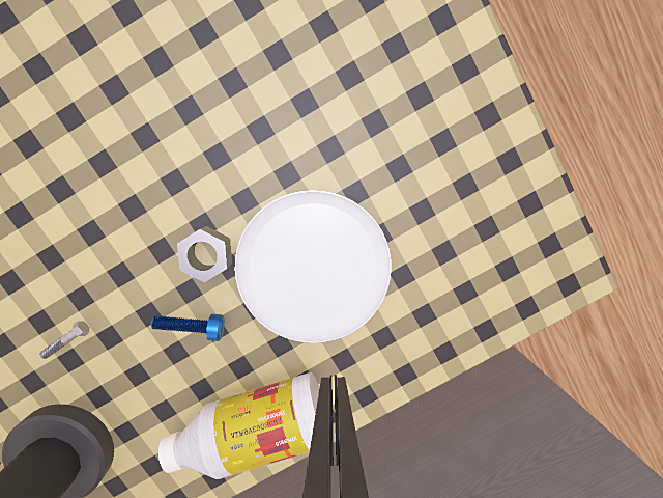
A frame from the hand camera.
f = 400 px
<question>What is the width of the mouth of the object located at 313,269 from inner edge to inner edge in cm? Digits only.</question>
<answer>13.1</answer>
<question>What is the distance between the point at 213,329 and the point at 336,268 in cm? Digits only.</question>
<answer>11.5</answer>
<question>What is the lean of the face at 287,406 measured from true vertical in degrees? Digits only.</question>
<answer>43</answer>
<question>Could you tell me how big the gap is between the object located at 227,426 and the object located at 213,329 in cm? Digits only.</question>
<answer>5.0</answer>
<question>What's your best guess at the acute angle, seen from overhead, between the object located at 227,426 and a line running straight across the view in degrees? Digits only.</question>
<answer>17</answer>
